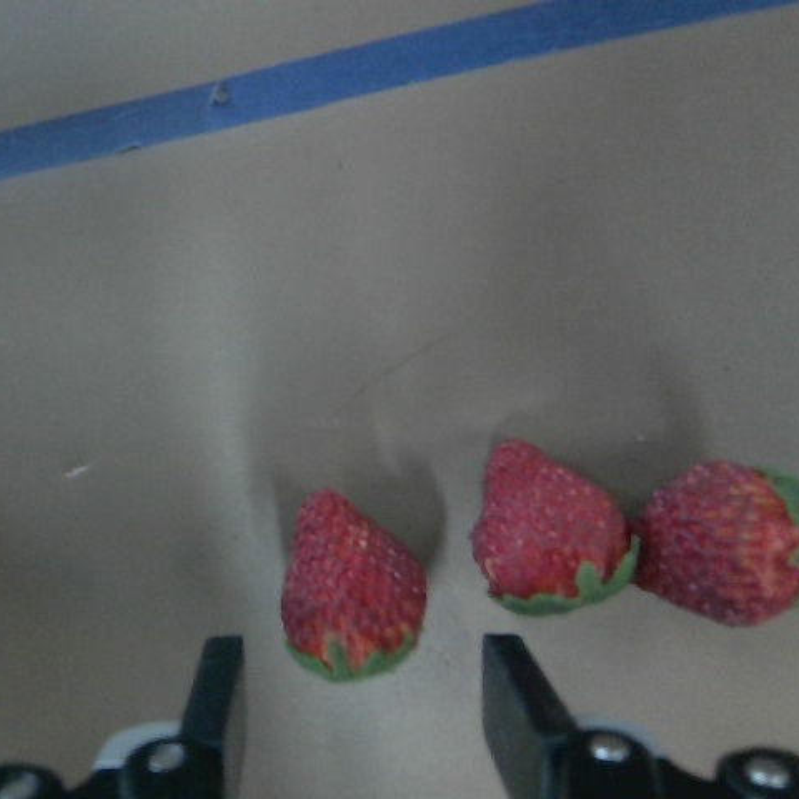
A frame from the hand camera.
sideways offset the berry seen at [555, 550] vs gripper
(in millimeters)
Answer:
right by 35mm
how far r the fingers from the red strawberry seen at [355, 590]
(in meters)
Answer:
about 0.027m
